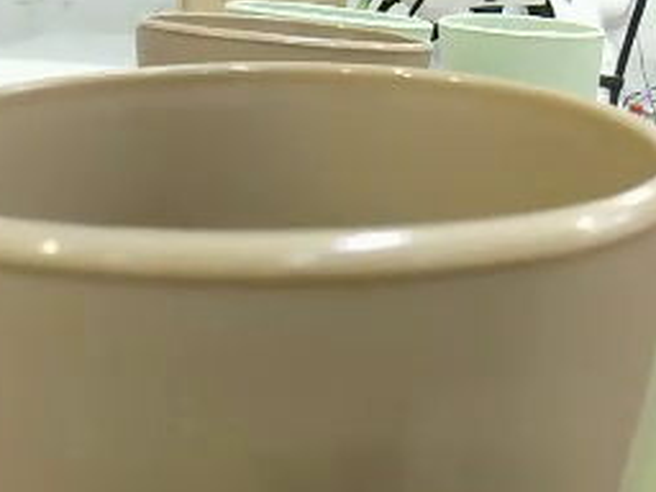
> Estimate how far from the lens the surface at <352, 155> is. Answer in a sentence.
The camera is separated from the surface at <352, 155> by 119 mm.
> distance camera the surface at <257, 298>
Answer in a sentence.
The image puts the surface at <257, 298> at a depth of 51 mm.
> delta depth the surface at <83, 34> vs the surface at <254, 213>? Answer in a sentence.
From the camera, the surface at <83, 34> is more distant than the surface at <254, 213> by 3105 mm.
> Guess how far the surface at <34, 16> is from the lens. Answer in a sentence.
The range from the camera to the surface at <34, 16> is 3390 mm.
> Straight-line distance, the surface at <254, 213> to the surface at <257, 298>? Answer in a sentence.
The surface at <254, 213> and the surface at <257, 298> sit about 71 mm from each other.
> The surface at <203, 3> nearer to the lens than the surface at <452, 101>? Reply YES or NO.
NO.
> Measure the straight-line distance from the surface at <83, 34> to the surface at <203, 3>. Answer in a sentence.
In the real scene, the surface at <83, 34> and the surface at <203, 3> are separated by 1245 mm, point to point.
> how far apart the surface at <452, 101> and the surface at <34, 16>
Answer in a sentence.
In the real scene, the surface at <452, 101> and the surface at <34, 16> are separated by 3575 mm, point to point.
